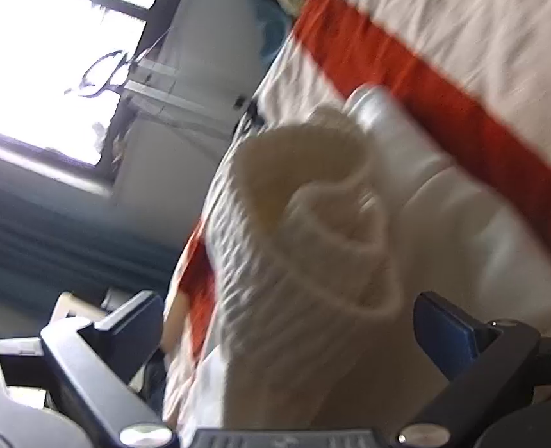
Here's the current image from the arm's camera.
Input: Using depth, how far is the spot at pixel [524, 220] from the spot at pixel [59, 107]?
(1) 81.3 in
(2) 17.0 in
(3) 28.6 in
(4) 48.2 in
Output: (1) 81.3 in
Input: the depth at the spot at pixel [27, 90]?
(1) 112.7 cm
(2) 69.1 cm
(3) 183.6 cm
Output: (3) 183.6 cm
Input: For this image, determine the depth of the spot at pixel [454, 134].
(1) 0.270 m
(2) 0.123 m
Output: (1) 0.270 m
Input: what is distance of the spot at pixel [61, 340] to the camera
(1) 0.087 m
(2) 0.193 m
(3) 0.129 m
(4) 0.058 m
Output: (1) 0.087 m
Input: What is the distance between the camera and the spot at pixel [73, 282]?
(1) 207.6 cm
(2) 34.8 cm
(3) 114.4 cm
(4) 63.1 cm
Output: (1) 207.6 cm
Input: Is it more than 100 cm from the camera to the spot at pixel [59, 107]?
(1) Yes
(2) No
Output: (1) Yes
